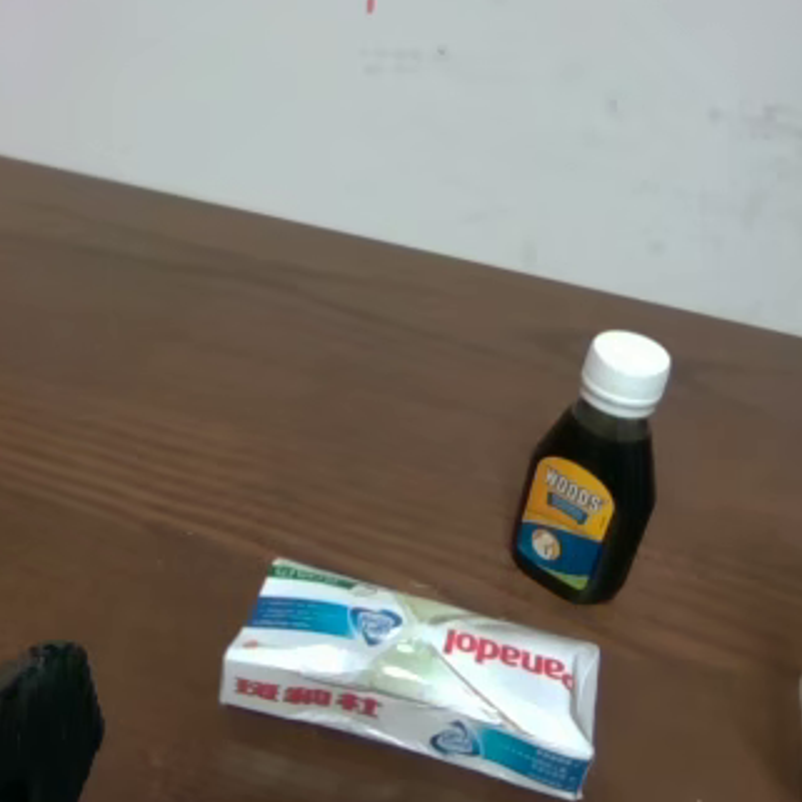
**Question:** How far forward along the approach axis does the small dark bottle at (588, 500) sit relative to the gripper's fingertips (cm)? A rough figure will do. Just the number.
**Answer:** 19

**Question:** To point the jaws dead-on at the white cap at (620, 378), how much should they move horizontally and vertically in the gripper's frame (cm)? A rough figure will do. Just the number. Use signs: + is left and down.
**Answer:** [-6, 5]

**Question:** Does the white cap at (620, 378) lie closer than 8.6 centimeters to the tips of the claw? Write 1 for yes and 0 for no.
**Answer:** 0

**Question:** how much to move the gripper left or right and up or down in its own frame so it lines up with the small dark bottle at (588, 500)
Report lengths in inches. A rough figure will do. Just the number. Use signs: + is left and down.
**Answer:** [-2, 4]

